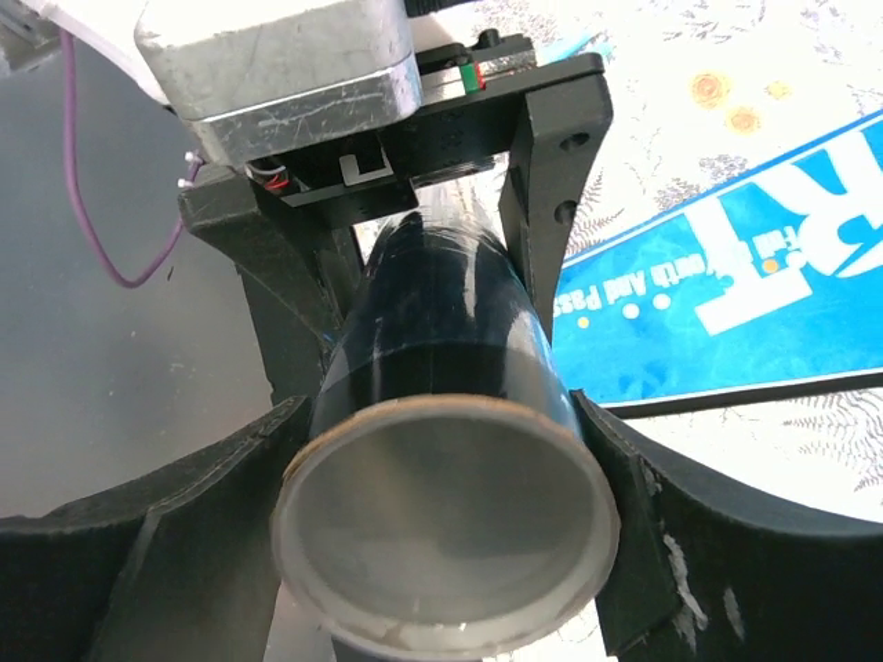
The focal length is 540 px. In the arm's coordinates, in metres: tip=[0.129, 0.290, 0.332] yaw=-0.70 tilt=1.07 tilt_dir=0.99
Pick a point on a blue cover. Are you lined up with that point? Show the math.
Blue cover: at (749, 288)
Spot straight below the gripper: (436, 406)
Gap right in the picture: about 0.178 m
Gap up in the picture: about 0.105 m
Picture right, in the arm's axes = (cos(yaw), sin(yaw)) = (cos(-0.70), sin(-0.70)) = (0.765, -0.644)
Picture up, in the arm's axes = (-sin(yaw), cos(yaw)) = (0.644, 0.765)
Move = gap right * picture right + gap up * picture up = 0.178 * (0.765, -0.644) + 0.105 * (0.644, 0.765) = (0.204, -0.034) m
New position = tip + move = (0.129, 0.290) + (0.204, -0.034) = (0.333, 0.256) m
Distance to move = sqrt(0.204^2 + (-0.034)^2) = 0.207 m
Lined up (within 0.02 m)? 0.207 >= 0.02, so no
